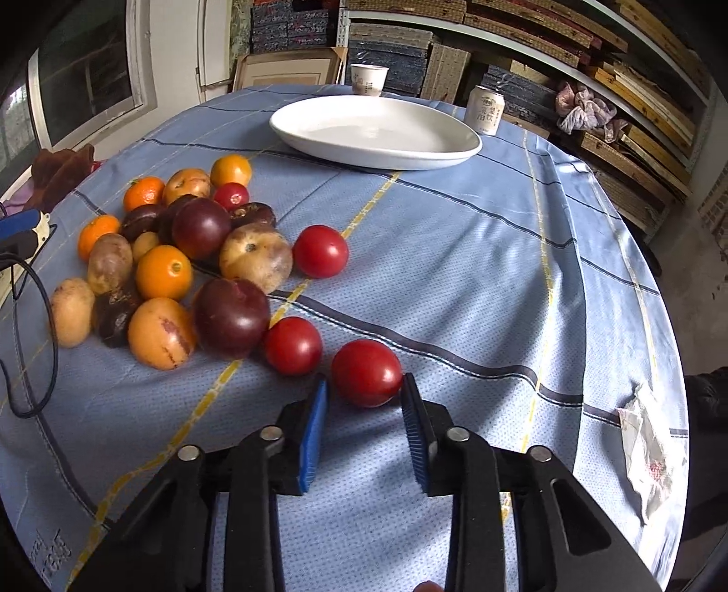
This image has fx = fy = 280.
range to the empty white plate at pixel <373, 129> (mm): 324
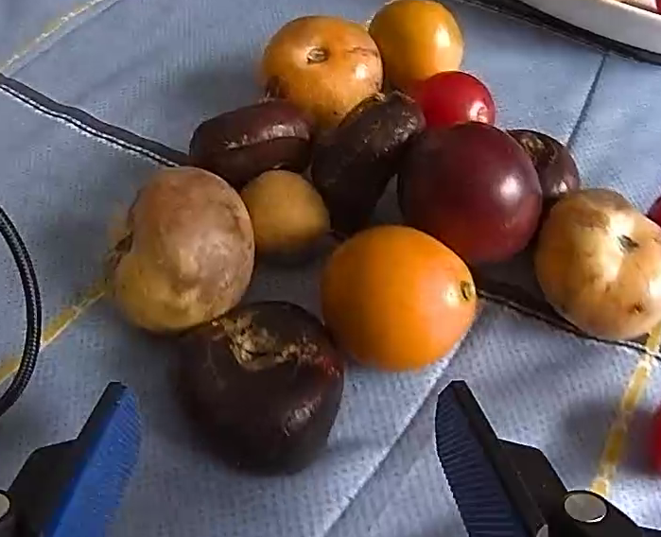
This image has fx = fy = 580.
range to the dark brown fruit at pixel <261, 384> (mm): 134
